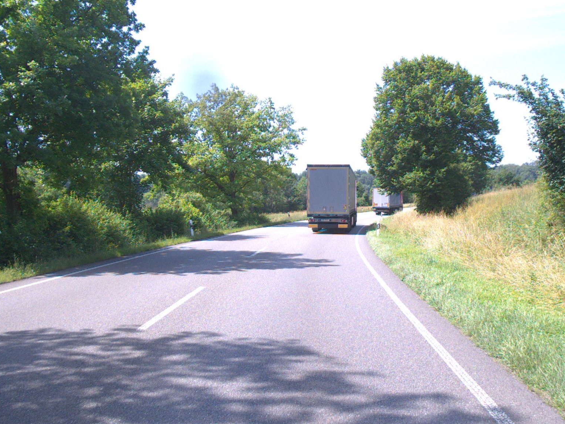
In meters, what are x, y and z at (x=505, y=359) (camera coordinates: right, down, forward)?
(2.30, 1.45, 6.03)

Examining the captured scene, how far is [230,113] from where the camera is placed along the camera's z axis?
170ft

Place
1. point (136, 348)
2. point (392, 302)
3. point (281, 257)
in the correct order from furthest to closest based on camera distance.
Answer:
point (281, 257) > point (392, 302) > point (136, 348)

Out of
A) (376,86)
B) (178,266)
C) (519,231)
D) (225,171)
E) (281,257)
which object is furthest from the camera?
(225,171)

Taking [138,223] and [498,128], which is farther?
[498,128]

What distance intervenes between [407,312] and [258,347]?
3.09 m

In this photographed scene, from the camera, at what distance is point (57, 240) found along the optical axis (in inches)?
847

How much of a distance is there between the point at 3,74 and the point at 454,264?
13.0m

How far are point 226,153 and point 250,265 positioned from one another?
108ft

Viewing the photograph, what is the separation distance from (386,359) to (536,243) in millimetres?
12624

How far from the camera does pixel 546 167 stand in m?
15.2

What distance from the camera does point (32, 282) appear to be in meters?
12.8

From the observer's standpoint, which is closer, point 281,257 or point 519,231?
point 281,257

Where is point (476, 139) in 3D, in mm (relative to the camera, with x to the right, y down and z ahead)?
(14237, -5105, 43028)

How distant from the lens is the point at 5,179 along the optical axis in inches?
717

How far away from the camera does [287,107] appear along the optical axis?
50703 mm

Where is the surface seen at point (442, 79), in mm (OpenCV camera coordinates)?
(11829, -9343, 43295)

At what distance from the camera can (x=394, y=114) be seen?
43.8m

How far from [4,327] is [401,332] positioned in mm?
5140

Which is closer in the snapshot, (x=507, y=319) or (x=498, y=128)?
(x=507, y=319)

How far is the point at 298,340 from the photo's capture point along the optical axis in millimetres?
7012

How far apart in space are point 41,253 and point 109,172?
11732 mm

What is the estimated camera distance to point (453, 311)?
8570mm
